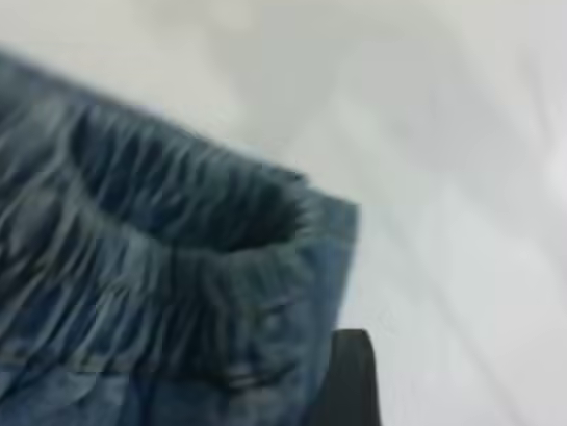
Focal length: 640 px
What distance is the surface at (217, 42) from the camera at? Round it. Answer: 0.22 m
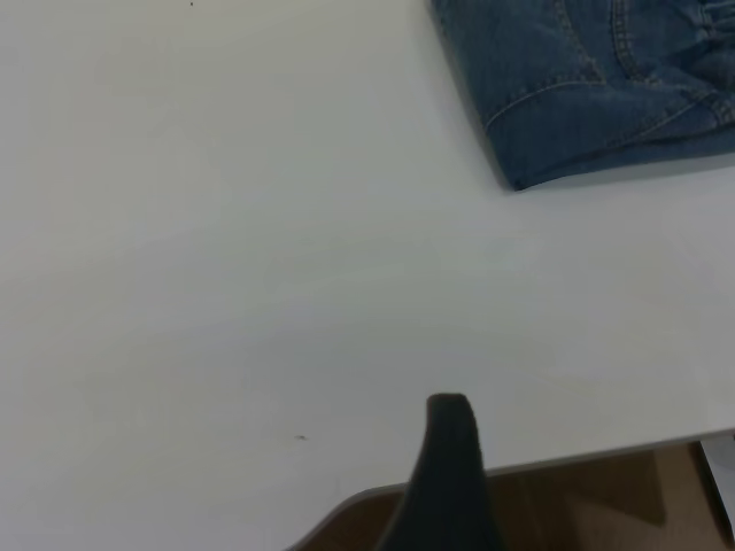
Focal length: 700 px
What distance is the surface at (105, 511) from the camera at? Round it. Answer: 0.37 m
